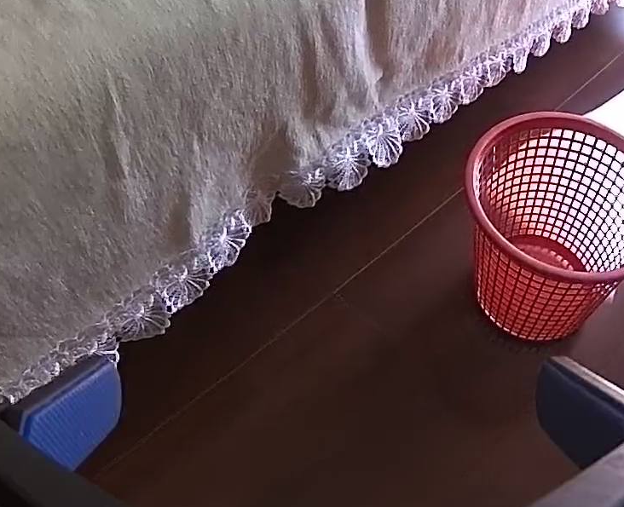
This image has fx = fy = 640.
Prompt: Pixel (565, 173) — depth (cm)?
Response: That's 67.0 centimetres.

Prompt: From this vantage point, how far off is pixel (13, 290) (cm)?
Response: I'd say 43.2 centimetres.

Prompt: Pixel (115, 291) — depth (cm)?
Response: Looks like 52.1 centimetres.

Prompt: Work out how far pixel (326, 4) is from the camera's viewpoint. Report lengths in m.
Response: That's 0.478 metres.

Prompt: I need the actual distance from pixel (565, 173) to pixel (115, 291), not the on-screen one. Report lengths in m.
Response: Around 0.488 metres, point to point.

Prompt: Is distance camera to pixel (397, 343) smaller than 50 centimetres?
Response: no

